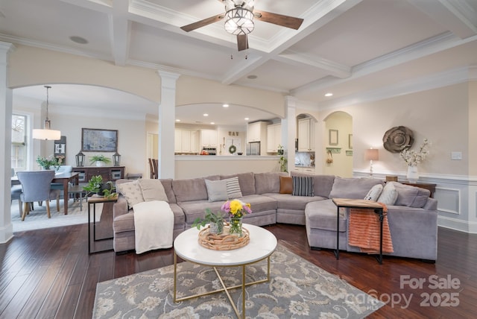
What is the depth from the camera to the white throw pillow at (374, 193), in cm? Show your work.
Edges: (380, 183), (369, 200)
Real size parallel to the image plane: about 27.1 cm
Size in pixels = sqrt((380 - 369)^2 + (200 - 183)^2) = 20 px
Focal length: about 220 px
Distance from the camera = focal length * real size / size in pixels = 220 * 27.1 / 20 = 298.1 cm
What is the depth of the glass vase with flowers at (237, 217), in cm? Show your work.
Edges: (238, 199), (238, 236)
Real size parallel to the image plane: about 33.3 cm
Size in pixels = 236 - 199 = 37 px
Distance from the camera = focal length * real size / size in pixels = 220 * 33.3 / 37 = 198.0 cm
